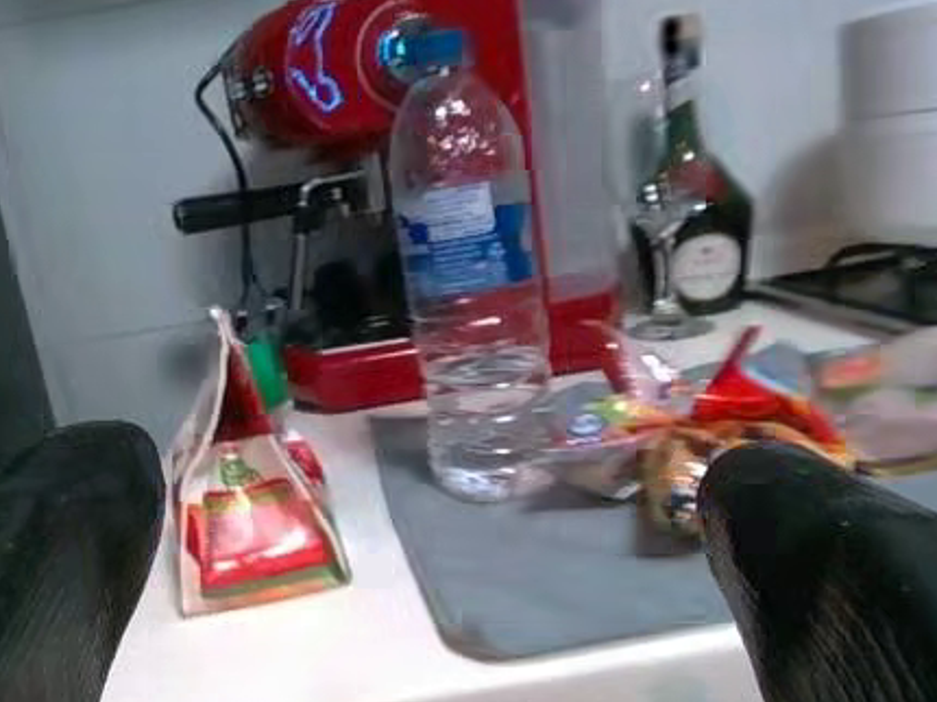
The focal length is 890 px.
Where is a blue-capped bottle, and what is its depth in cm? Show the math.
Pixel: (460, 188)
Edges: (438, 32), (505, 498)
Span in pixels = √((505 − 438)² + (498 − 32)²) = 471 px
Real span ≈ 21.2 cm
Depth = focal length × real span ÷ span in pixels = 890 × 21.2 ÷ 471 = 40.1 cm
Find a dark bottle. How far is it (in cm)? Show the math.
Pixel: (709, 269)
Edges: (670, 19), (724, 310)
Span in pixels = √((724 − 670)² + (310 − 19)²) = 296 px
Real span ≈ 24.3 cm
Depth = focal length × real span ÷ span in pixels = 890 × 24.3 ÷ 296 = 73.1 cm
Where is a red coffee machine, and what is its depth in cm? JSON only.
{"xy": [317, 75], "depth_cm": 57.0}
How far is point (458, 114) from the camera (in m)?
0.389
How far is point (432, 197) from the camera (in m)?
0.390
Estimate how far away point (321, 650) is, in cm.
32.1
